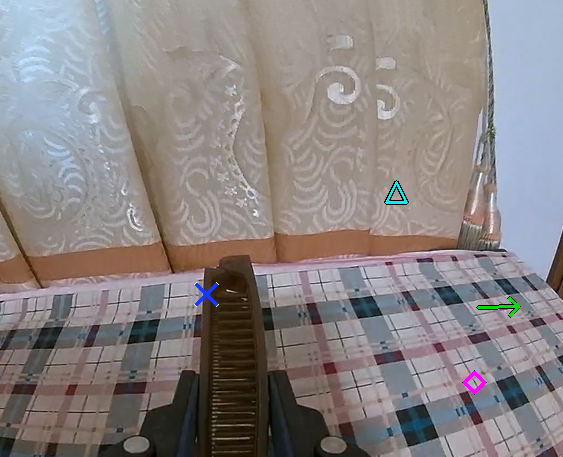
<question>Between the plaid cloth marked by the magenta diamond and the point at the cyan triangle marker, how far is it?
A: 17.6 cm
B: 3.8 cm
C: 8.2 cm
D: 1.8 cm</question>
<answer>A</answer>
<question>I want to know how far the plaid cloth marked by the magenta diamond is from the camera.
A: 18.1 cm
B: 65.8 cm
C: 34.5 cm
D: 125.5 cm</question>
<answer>A</answer>
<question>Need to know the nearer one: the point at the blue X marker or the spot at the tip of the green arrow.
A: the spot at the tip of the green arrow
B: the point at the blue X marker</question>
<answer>B</answer>
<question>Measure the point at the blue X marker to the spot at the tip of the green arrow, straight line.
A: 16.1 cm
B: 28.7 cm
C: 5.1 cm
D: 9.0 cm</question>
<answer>B</answer>
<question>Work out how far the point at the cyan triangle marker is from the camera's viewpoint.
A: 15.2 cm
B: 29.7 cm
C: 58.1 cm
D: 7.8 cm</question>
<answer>B</answer>
